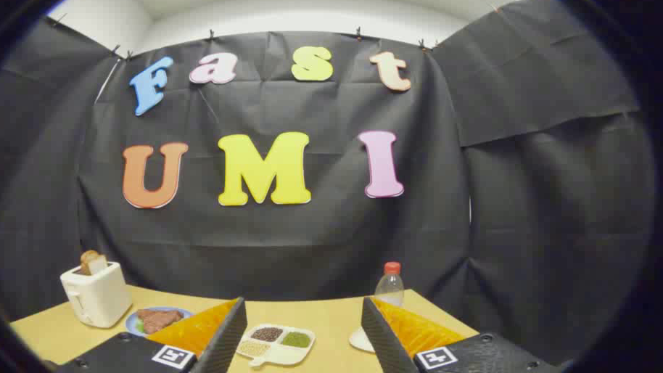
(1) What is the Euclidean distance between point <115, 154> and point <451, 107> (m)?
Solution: 1.597 m.
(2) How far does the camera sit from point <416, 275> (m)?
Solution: 0.866 m.
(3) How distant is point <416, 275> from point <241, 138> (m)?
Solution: 0.943 m.
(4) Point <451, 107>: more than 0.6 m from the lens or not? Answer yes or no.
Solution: Yes.
